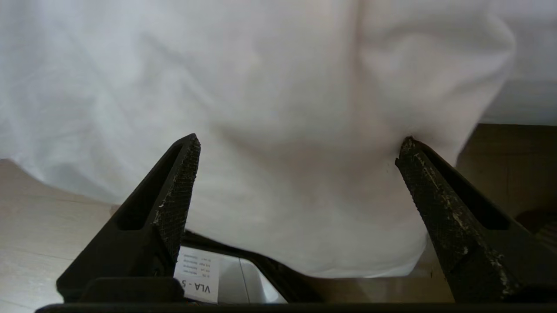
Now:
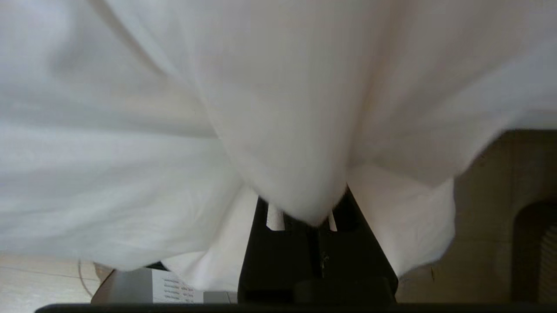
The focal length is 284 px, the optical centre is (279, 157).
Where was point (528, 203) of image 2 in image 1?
[525, 211]
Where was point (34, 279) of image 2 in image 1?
[48, 262]
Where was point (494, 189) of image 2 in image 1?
[493, 195]
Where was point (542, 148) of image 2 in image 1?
[537, 160]
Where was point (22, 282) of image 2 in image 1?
[36, 265]
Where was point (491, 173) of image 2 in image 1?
[490, 180]
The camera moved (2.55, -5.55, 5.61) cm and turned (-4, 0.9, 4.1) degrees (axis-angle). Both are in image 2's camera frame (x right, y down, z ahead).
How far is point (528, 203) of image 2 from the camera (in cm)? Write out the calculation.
Match in image 1: (525, 211)
Lens distortion: small
Corrected for the turn = (525, 211) rotated by (4, -0.9, -4.1) degrees = (518, 173)
Parallax in y = 173 - 203 = -30 px
Pixels from centre = 173 - 157 = 16 px
Depth = (focal length * move down - pixels from centre * move ahead) / parallax = (284 * (-5.55) - 16 * 5.61) / (-30) = (-1576.2 - 89.76) / (-30) = -1665.96 / (-30) = 55.5 cm
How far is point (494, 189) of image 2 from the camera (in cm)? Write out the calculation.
Match in image 1: (493, 195)
Lens distortion: small
Corrected for the turn = (493, 195) rotated by (4, -0.9, -4.1) degrees = (486, 160)
Parallax in y = 160 - 189 = -29 px
Pixels from centre = 160 - 157 = 3 px
Depth = (focal length * move down - pixels from centre * move ahead) / parallax = (284 * (-5.55) - 3 * 5.61) / (-29) = (-1576.2 - 16.83) / (-29) = -1593.03 / (-29) = 54.9 cm
